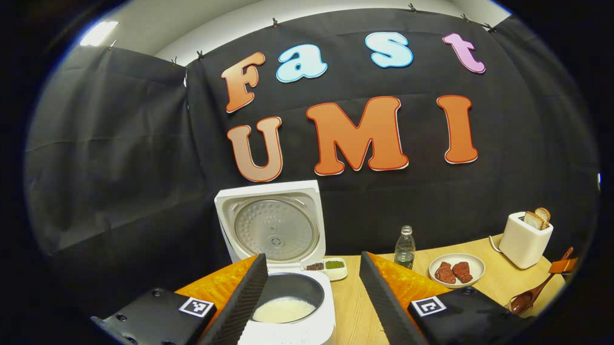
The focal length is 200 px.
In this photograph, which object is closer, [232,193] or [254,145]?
[232,193]

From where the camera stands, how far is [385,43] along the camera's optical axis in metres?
0.58

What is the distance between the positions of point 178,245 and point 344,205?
81.1cm

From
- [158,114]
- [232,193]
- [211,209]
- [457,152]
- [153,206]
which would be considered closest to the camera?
[232,193]

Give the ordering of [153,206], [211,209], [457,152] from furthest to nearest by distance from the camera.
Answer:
1. [211,209]
2. [153,206]
3. [457,152]

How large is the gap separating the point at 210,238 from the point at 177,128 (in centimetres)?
75.4

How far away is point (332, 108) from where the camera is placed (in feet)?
2.31

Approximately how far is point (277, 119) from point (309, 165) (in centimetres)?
27.6

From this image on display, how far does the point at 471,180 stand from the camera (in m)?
0.51

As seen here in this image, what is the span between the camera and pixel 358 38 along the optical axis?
625 mm

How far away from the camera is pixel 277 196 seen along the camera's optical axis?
0.39 metres

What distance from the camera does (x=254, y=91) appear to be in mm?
851

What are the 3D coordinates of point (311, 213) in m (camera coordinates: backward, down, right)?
(-0.394, 0.096, 0.009)

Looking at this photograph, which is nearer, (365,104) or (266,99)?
(365,104)

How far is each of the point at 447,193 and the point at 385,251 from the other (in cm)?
35.7

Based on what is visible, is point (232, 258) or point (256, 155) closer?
point (256, 155)

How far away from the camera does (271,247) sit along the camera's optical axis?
0.44 m

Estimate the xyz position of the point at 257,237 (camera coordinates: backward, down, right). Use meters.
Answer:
(-0.436, 0.179, -0.121)

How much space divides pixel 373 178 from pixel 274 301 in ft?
1.85

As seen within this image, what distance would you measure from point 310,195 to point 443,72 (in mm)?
719

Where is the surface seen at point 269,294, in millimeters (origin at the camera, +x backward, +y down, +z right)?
(-410, 364, -103)

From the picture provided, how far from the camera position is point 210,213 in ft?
3.30

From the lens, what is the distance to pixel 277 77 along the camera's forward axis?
0.80 m
